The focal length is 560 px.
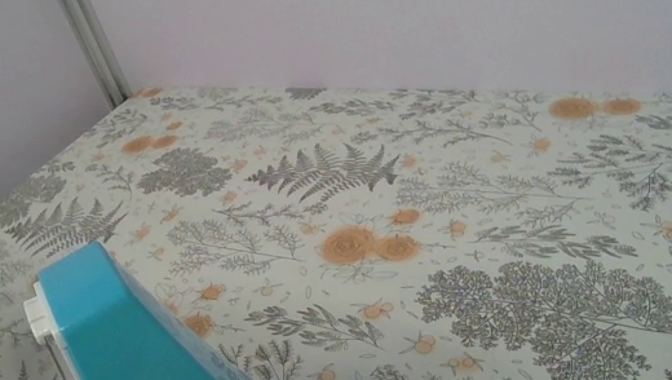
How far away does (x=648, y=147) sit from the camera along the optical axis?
495 millimetres

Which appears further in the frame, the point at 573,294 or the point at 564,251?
the point at 564,251

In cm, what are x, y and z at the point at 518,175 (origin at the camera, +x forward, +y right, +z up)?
(49.8, 15.4, 1.2)

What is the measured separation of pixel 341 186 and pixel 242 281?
0.140 meters

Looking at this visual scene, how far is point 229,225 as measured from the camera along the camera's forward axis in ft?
1.696

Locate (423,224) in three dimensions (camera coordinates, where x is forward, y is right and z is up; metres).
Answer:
(0.469, 0.070, -0.029)

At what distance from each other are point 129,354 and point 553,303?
11.71 inches

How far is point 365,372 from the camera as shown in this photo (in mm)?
360

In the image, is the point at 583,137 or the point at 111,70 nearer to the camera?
the point at 583,137

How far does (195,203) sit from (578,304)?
35.6 centimetres

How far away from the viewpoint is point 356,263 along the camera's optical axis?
0.445 meters

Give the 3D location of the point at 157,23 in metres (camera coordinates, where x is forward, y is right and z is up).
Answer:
(0.763, -0.250, 0.231)

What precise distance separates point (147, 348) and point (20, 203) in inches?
22.09

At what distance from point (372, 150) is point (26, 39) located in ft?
1.686

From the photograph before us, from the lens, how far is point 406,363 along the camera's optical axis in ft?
1.183

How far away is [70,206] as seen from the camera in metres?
0.605

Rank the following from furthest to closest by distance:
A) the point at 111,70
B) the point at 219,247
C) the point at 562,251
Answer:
the point at 111,70 → the point at 219,247 → the point at 562,251

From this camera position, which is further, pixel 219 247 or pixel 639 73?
pixel 639 73

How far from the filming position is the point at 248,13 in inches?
27.25

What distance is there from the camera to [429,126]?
0.588m

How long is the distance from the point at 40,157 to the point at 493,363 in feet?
2.234

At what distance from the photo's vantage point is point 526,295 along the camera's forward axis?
39.0 centimetres

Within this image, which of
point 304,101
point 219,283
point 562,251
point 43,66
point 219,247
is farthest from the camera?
point 43,66
